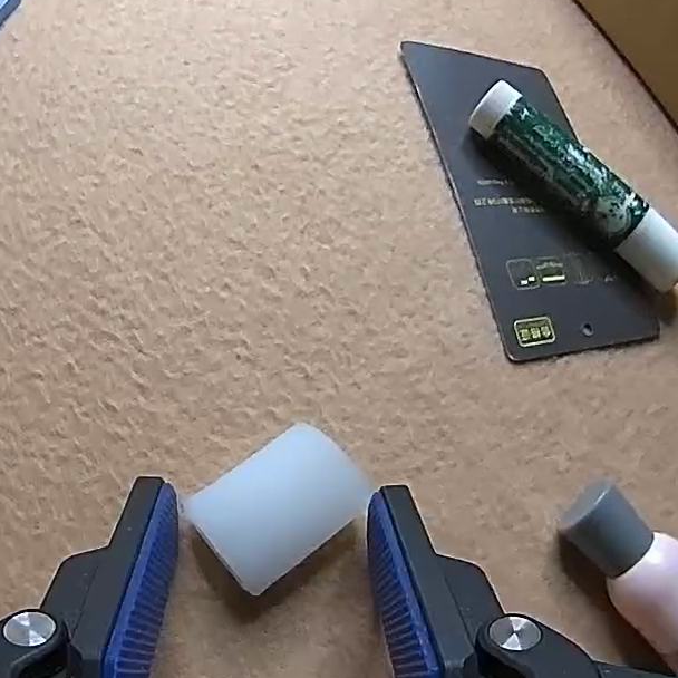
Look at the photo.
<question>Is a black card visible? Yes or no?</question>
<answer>Yes.</answer>
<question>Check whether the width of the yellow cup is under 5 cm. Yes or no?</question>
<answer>Yellow cup not visible.</answer>
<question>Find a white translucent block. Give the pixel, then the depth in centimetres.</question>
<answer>(277, 519), 12 cm</answer>
